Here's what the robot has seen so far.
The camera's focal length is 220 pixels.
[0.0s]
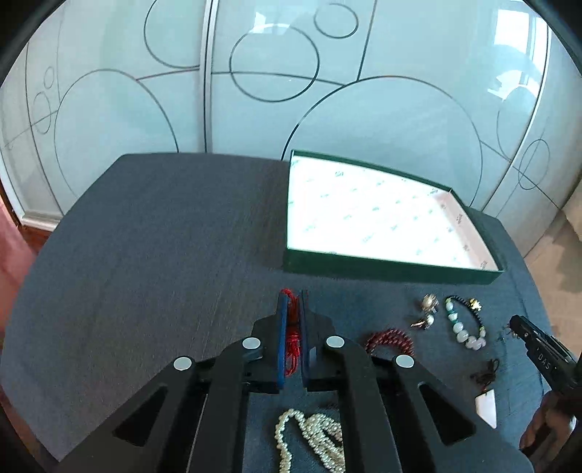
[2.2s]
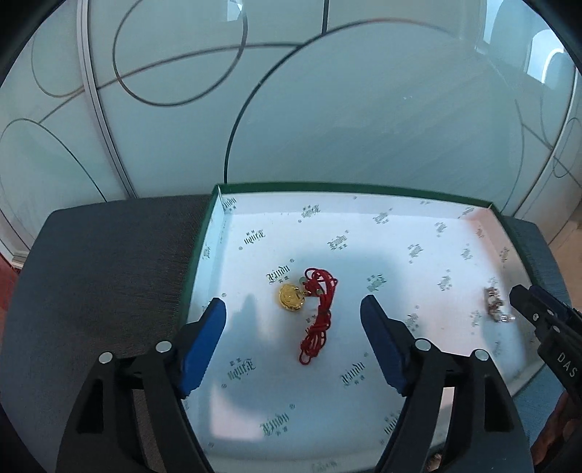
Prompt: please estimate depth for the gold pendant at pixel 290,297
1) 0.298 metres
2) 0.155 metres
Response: 2

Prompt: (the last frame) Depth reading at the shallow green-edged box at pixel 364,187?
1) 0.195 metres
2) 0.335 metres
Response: 1

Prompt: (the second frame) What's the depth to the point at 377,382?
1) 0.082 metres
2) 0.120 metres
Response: 2

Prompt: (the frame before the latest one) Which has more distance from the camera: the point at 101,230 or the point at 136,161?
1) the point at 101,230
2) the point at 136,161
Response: 2

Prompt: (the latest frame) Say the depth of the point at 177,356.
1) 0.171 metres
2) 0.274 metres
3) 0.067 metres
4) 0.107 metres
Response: 3

